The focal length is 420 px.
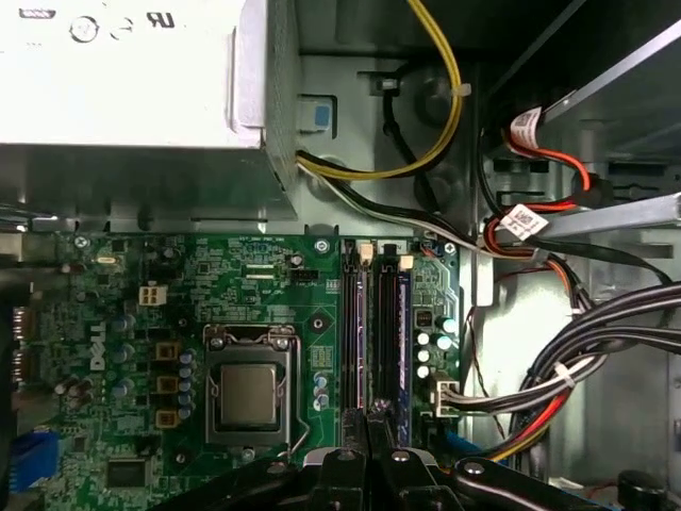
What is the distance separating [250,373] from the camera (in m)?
0.229

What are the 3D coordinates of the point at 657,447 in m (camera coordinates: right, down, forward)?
(0.201, 0.118, 0.264)

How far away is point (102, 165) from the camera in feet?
0.371

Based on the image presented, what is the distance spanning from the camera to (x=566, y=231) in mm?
156

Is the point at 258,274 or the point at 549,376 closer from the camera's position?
the point at 549,376

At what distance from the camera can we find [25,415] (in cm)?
21.9

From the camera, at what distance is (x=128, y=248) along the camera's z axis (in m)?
0.233

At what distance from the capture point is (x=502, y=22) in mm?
207

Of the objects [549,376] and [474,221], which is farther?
[474,221]

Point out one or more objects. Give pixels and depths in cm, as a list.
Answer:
- processor socket (250, 394): 22.8 cm
- metal power supply box (127, 75): 9.4 cm

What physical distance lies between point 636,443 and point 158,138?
318mm

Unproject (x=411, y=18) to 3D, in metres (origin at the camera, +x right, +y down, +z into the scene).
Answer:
(0.036, -0.121, 0.208)

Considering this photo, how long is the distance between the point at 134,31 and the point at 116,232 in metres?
0.162

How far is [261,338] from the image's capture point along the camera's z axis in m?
0.232

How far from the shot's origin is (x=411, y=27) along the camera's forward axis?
217 millimetres

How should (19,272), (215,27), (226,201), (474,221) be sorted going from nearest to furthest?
(215,27)
(226,201)
(19,272)
(474,221)

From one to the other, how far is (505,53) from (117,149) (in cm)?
22.4

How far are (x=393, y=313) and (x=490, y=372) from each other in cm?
7.6
